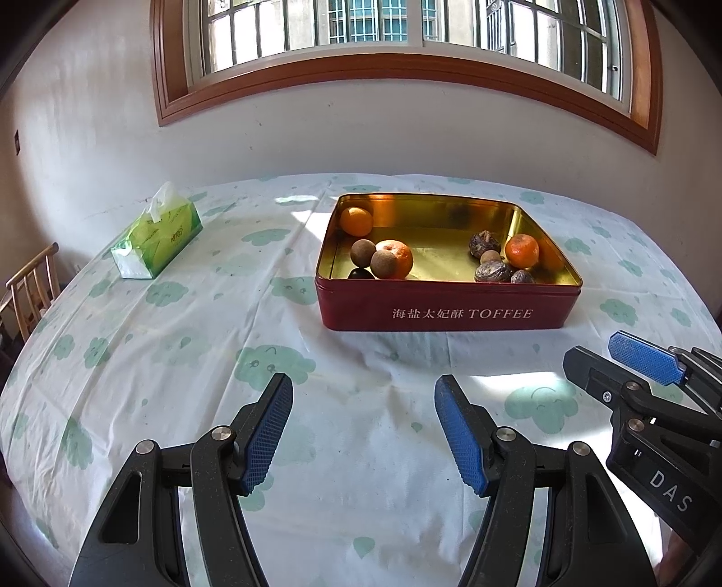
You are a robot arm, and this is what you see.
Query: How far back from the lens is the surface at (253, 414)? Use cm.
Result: 8.3 centimetres
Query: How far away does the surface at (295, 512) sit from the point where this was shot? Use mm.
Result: 125 millimetres
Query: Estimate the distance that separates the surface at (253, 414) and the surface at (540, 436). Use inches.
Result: 7.1 inches
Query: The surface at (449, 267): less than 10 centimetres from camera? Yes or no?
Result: No
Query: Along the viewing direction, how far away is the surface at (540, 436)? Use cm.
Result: 14.8 centimetres
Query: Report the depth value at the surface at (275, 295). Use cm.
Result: 26.1 centimetres
